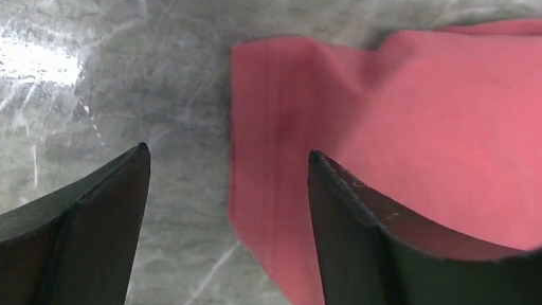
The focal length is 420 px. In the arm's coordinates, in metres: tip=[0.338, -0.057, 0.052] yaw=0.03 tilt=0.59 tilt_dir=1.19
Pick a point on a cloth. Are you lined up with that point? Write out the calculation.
Cloth: at (458, 121)
Spot straight below the gripper: (207, 116)
Offset right in the picture ≈ 0.105 m
Offset up in the picture ≈ 0.001 m
Picture right, in the arm's axes = (cos(yaw), sin(yaw)) = (cos(0.03), sin(0.03)) = (1.000, 0.030)
Picture up, in the arm's axes = (-sin(yaw), cos(yaw)) = (-0.030, 1.000)
Move = offset right × picture right + offset up × picture up = 0.105 × (1.000, 0.030) + 0.001 × (-0.030, 1.000) = (0.105, 0.004) m
New position = tip + move = (0.338, -0.057) + (0.105, 0.004) = (0.443, -0.053) m
Length of the move = √(0.105² + 0.004²) = 0.105 m
Lined up (within 0.02 m)? 0.105 ≥ 0.02, so no
